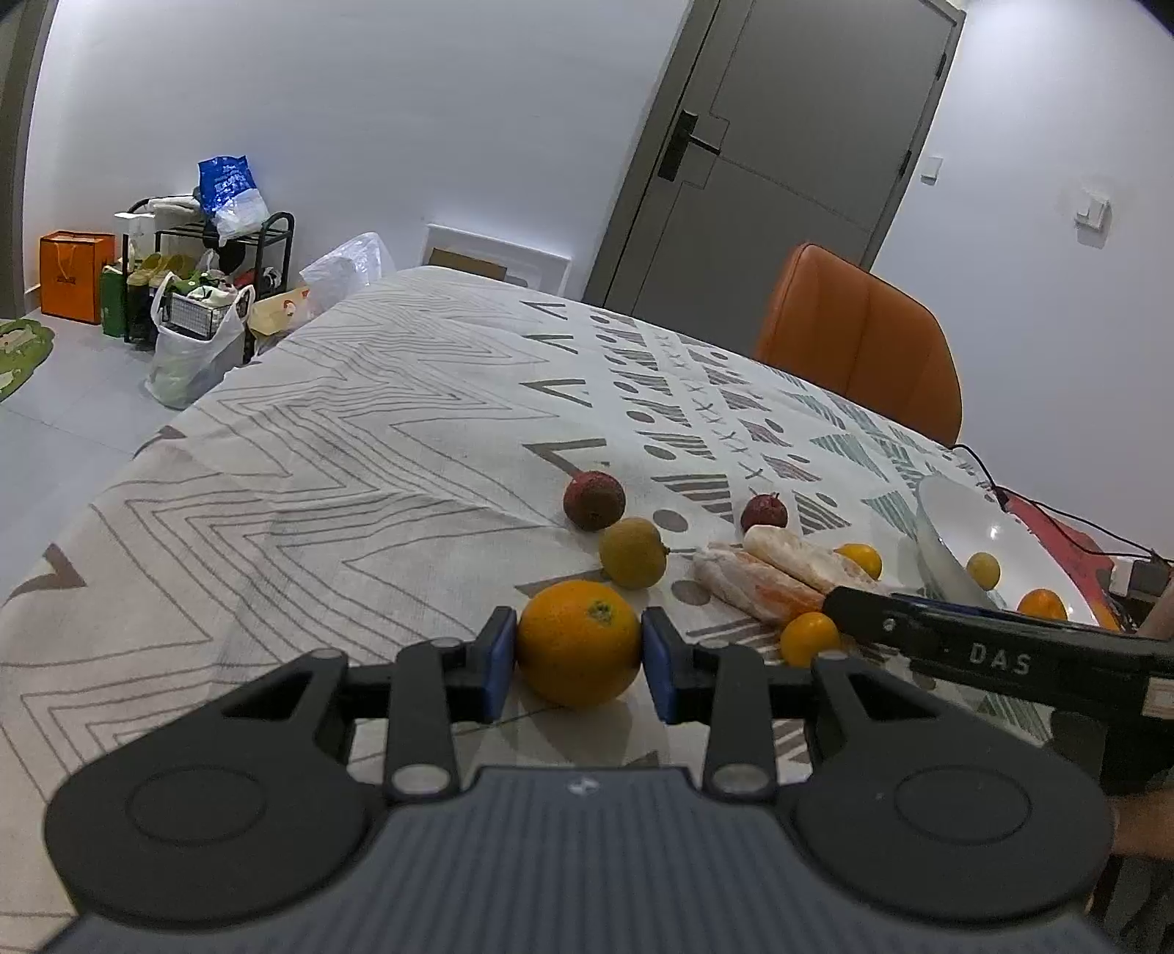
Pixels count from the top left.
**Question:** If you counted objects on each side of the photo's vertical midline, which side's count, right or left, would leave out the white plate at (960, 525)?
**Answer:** left

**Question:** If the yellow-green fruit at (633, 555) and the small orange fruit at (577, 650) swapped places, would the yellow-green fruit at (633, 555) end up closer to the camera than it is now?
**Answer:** yes

